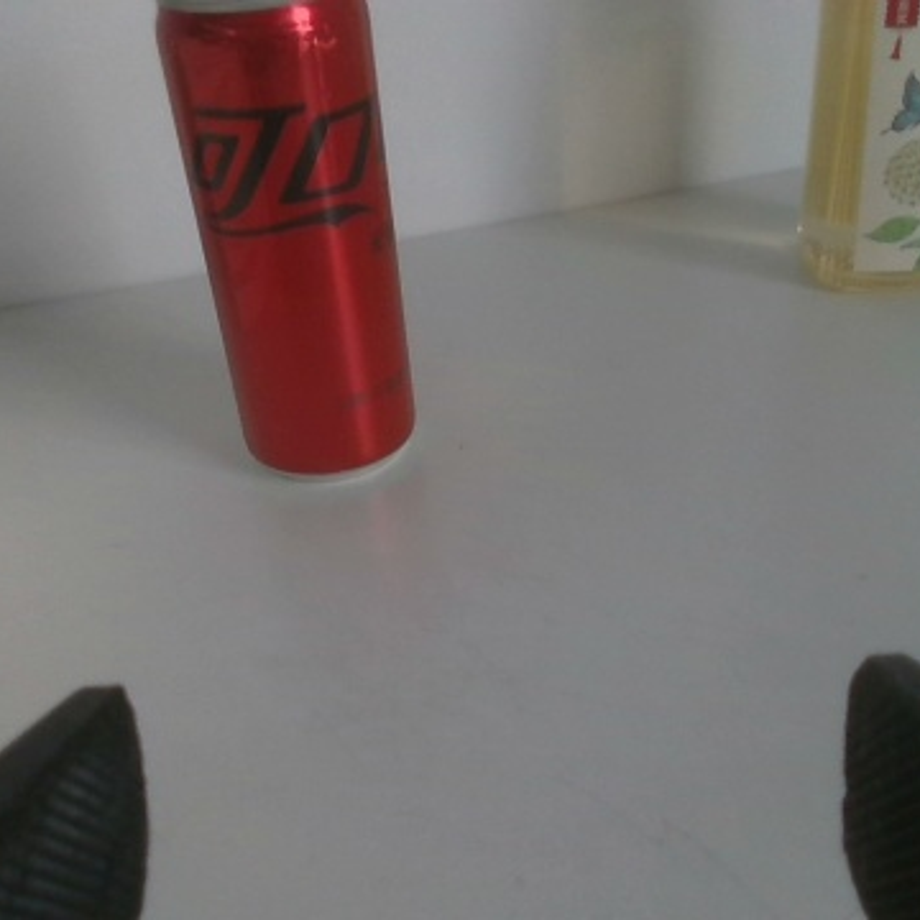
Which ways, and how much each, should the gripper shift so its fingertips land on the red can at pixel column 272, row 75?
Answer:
Left: 2.0 inches, up: 2.3 inches, forward: 7.8 inches.
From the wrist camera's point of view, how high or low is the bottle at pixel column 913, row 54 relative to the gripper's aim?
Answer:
Up: 2.3 inches.
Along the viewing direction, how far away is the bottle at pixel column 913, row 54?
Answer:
Approximately 15.4 inches.
